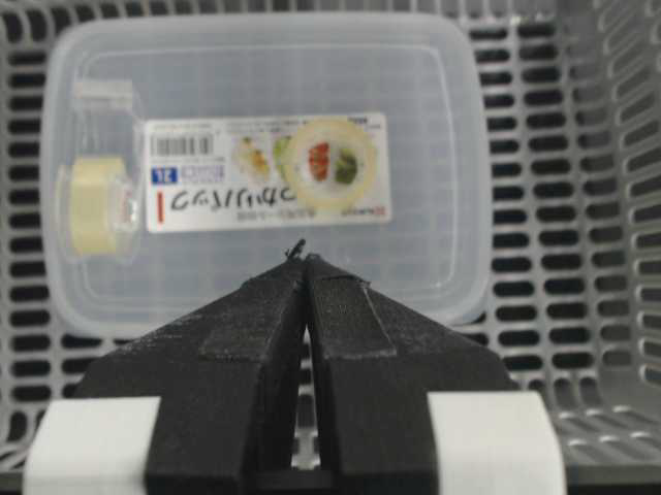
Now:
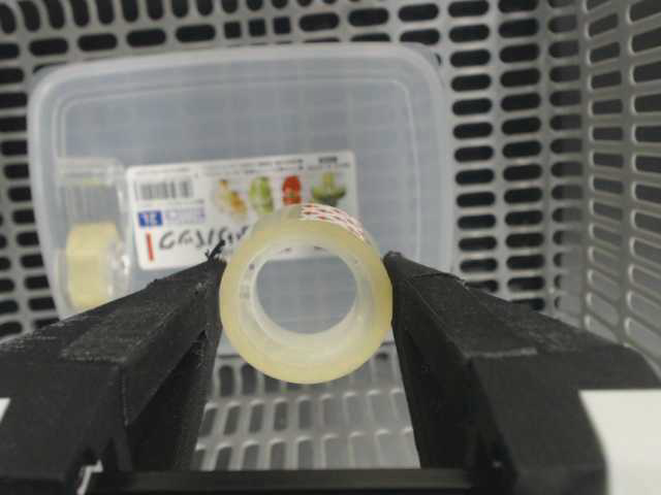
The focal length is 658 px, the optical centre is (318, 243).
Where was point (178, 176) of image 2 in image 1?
[198, 132]
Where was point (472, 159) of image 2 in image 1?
[498, 177]
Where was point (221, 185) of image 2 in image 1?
[244, 143]
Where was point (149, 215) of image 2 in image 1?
[163, 171]
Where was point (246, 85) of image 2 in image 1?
[276, 46]
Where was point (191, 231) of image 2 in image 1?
[207, 191]
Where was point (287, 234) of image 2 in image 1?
moved
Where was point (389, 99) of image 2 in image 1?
[421, 65]
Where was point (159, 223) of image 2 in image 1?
[173, 181]
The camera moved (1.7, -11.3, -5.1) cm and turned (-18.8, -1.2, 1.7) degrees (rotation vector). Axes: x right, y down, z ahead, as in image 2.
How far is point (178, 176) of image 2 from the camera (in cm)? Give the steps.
In image 1: (198, 132)
Lens distortion: small
Corrected for the turn = (198, 132) rotated by (18.8, 1.2, -1.7) degrees = (192, -107)
Parallax in y = -107 - 176 = -283 px
Pixels from centre = -107 - 243 = -350 px
Depth = (focal length · move down - pixels from centre · move ahead) / parallax = (658 · (-11.3) - (-350) · (-5.1)) / (-283) = (-7435.4 - 1785) / (-283) = -9220.4 / (-283) = 32.6 cm
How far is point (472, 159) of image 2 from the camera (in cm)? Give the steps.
In image 1: (498, 177)
Lens distortion: small
Corrected for the turn = (498, 177) rotated by (18.8, 1.2, -1.7) degrees = (525, -65)
Parallax in y = -65 - 159 = -224 px
Pixels from centre = -65 - 243 = -308 px
Depth = (focal length · move down - pixels from centre · move ahead) / parallax = (658 · (-11.3) - (-308) · (-5.1)) / (-224) = (-7435.4 - 1570.8) / (-224) = -9006.2 / (-224) = 40.2 cm
